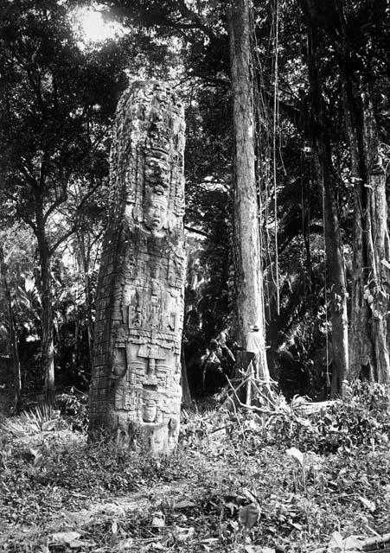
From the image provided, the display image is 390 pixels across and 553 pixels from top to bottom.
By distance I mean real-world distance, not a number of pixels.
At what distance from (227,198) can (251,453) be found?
934 cm

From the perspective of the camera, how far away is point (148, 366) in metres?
6.13

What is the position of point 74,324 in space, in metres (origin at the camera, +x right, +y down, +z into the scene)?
(-4.33, 1.73, 20.78)

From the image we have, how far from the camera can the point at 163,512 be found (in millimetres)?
3928

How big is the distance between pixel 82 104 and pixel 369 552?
12.5m

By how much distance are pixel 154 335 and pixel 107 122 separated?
29.9 feet

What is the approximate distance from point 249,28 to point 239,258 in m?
3.78

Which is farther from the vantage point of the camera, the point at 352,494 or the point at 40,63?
the point at 40,63

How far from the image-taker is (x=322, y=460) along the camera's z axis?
17.5ft

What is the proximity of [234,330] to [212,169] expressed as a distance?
23.4ft

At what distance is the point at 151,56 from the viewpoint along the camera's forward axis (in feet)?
42.8

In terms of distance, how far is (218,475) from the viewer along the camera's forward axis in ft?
15.0

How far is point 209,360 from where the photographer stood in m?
17.2

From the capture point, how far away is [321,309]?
1444cm

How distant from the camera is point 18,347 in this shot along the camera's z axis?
21219 mm

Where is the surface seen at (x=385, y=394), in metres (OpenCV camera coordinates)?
(2.22, 1.38, 6.75)

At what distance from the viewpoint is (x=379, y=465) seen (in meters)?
4.99

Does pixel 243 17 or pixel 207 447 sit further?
pixel 243 17

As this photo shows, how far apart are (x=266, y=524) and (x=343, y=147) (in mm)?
9483

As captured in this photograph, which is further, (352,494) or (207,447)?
(207,447)

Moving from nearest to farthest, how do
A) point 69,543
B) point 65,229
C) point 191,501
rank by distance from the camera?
point 69,543 < point 191,501 < point 65,229

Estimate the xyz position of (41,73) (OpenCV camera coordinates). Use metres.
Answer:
(-3.65, -4.81, 13.70)

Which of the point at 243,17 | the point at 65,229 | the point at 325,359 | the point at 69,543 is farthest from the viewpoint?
the point at 65,229
